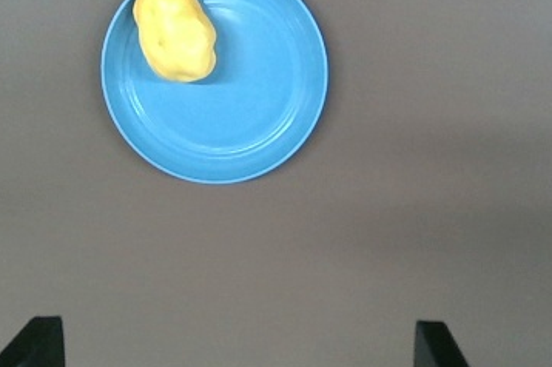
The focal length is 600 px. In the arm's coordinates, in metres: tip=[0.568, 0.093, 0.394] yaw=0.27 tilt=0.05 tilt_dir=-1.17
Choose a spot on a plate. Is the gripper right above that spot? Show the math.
Plate: at (250, 114)
Going straight down, the gripper lands at: (265, 113)
Gap right in the image ≈ -0.014 m
Gap up in the image ≈ -0.001 m
Image right, in the arm's axes = (cos(yaw), sin(yaw)) = (cos(0.27), sin(0.27)) = (0.964, 0.267)
Image up, in the arm's axes = (-sin(yaw), cos(yaw)) = (-0.267, 0.964)
Move = gap right × image right + gap up × image up = -0.014 × (0.964, 0.267) + (-0.001) × (-0.267, 0.964) = (-0.013, -0.005) m
New position = tip + move = (0.568, 0.093) + (-0.013, -0.005) = (0.555, 0.088) m
Length of the move = √((-0.013)² + (-0.005)²) = 0.014 m
Lined up (within 0.02 m)? 0.014 < 0.02, so yes
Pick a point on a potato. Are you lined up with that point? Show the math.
Potato: at (175, 30)
Going straight down, the gripper lands at: (265, 113)
Gap right in the image ≈ -0.072 m
Gap up in the image ≈ 0.076 m
Image right, in the arm's axes = (cos(yaw), sin(yaw)) = (cos(0.27), sin(0.27)) = (0.964, 0.267)
Image up, in the arm's axes = (-sin(yaw), cos(yaw)) = (-0.267, 0.964)
Move = gap right × image right + gap up × image up = -0.072 × (0.964, 0.267) + 0.076 × (-0.267, 0.964) = (-0.090, 0.054) m
New position = tip + move = (0.568, 0.093) + (-0.090, 0.054) = (0.478, 0.147) m
Length of the move = √((-0.090)² + 0.054²) = 0.105 m
Lined up (within 0.02 m)? 0.105 ≥ 0.02, so no
